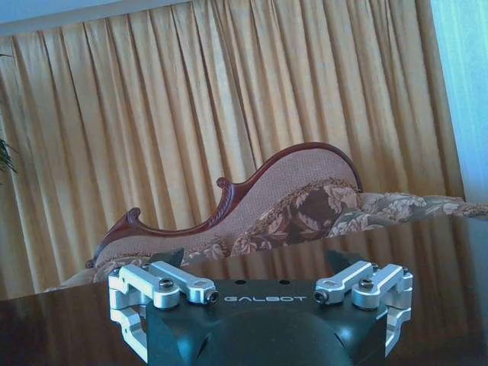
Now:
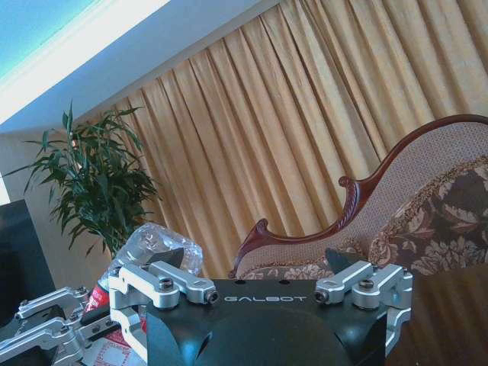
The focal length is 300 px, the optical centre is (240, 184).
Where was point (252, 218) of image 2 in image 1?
[125, 207]
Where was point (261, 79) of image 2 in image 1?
[161, 69]
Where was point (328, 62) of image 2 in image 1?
[227, 71]
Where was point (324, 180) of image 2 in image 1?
[204, 179]
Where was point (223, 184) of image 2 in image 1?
[98, 168]
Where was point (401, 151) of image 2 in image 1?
[274, 163]
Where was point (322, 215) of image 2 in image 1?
[197, 212]
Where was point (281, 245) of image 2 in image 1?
[151, 237]
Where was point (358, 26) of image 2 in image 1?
[259, 48]
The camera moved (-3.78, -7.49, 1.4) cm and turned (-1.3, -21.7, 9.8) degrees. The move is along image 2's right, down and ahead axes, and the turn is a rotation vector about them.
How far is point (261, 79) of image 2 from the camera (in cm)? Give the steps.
Match in image 1: (161, 69)
Lens distortion: small
With the camera's turn undone = (161, 69) rotated by (1.3, 21.7, -9.8) degrees = (257, 71)
Shift in y = 71 - 79 = -8 px, too small to triangulate
Depth ≈ 233.8 cm
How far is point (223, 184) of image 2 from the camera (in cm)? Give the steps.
Match in image 1: (98, 168)
Lens distortion: small
With the camera's turn undone = (98, 168) rotated by (1.3, 21.7, -9.8) degrees = (219, 176)
Shift in y = 176 - 184 = -8 px, too small to triangulate
Depth ≈ 254.1 cm
